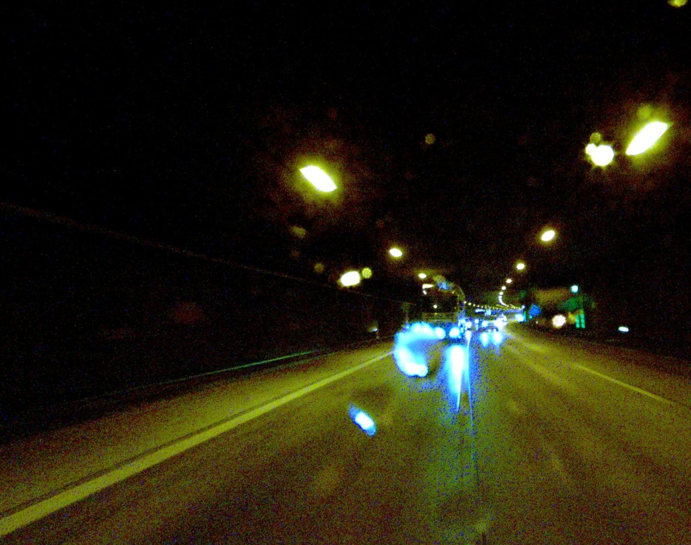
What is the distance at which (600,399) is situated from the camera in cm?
793

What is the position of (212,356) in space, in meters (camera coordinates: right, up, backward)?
(-3.79, -2.53, -14.67)

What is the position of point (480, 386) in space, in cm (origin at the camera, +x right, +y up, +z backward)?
(320, -272, -1040)

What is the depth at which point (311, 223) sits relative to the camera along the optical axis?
15243 mm

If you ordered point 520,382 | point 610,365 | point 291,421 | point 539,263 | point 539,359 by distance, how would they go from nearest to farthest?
point 291,421, point 520,382, point 610,365, point 539,359, point 539,263

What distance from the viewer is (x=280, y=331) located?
19.5 metres

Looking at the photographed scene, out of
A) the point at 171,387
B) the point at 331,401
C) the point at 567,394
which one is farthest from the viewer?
the point at 171,387

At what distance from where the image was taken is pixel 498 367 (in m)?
14.4

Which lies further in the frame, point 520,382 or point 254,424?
point 520,382

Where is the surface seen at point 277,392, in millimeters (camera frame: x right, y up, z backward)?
(-1608, -2928, -11599)

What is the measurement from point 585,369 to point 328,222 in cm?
937

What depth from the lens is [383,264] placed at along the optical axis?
26083 mm

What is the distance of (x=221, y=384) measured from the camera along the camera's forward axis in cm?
1306

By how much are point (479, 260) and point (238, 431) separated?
20.2 m

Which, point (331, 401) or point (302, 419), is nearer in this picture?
point (302, 419)

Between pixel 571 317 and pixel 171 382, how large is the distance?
31.7 metres

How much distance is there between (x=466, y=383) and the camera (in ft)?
36.7

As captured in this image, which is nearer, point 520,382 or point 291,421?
point 291,421

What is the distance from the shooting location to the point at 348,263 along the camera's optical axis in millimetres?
25285

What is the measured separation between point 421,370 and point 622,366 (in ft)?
22.0

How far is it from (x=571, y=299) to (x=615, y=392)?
29011mm

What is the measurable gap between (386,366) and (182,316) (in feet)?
21.6

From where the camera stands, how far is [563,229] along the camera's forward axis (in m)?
16.6
